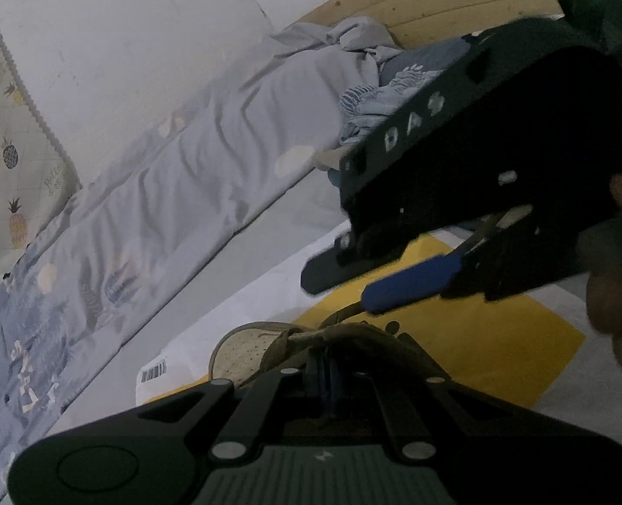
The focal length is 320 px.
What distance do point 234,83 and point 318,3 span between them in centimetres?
51.6

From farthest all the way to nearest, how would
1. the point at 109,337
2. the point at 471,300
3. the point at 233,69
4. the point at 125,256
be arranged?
the point at 233,69 > the point at 125,256 > the point at 109,337 > the point at 471,300

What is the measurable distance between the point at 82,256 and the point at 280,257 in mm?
543

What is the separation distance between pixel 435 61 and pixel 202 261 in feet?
2.104

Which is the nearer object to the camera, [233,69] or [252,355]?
[252,355]

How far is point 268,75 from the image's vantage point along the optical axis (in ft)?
2.777

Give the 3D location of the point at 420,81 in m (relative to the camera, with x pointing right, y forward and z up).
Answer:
(0.162, 0.420, 0.262)

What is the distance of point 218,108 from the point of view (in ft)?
2.698

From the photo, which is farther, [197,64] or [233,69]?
[197,64]

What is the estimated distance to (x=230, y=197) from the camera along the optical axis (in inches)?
26.81

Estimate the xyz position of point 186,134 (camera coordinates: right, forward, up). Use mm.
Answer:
(-341, 798, 328)

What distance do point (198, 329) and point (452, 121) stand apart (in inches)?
12.87

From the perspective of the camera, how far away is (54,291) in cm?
59.0

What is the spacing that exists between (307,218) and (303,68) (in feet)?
1.747

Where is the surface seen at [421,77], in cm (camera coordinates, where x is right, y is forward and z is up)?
(17.0, 43.6, 28.2)

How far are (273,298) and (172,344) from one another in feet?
0.432

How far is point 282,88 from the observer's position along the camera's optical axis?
762 millimetres

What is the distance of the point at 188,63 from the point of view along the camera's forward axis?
109.9 centimetres

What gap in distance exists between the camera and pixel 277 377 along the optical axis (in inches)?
3.68

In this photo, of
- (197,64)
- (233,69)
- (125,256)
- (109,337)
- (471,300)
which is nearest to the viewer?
(471,300)

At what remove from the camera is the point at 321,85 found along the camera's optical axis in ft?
2.401

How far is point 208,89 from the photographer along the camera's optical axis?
98.6 cm
